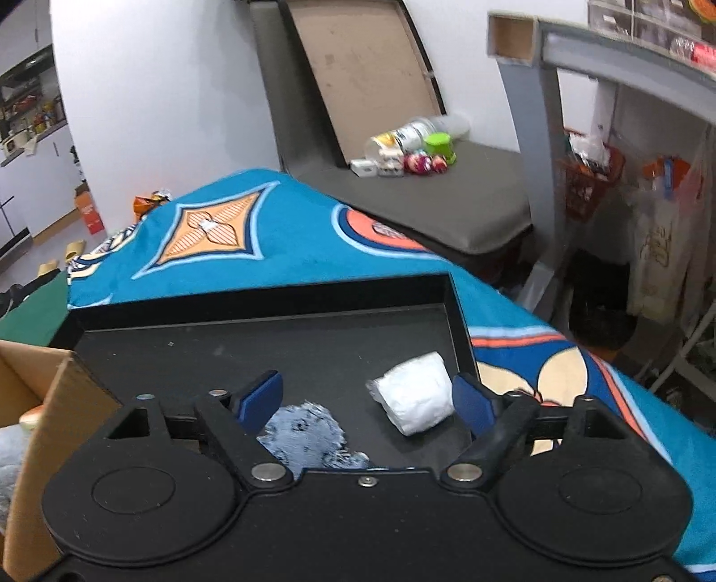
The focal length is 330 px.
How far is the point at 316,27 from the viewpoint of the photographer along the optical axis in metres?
0.52

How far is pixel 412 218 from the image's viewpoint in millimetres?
429

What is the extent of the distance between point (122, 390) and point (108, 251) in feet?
1.03

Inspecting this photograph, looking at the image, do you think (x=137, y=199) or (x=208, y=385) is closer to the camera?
(x=208, y=385)

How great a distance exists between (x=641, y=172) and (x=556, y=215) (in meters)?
0.23

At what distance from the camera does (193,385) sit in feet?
0.76

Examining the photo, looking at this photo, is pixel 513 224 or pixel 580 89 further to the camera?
pixel 580 89

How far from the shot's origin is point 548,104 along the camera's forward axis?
21.6 centimetres

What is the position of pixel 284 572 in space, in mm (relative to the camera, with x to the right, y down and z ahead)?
(-12, 39, 33)

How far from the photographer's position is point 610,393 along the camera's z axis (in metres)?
0.19

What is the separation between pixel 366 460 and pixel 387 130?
0.66m

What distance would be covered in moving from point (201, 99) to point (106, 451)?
5.054ft

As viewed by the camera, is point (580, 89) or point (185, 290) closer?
point (185, 290)

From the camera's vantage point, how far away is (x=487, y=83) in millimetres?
618

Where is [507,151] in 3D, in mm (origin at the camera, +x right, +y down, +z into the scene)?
(306, -317, 644)

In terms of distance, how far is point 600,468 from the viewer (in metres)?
0.05

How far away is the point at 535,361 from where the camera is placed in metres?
0.22
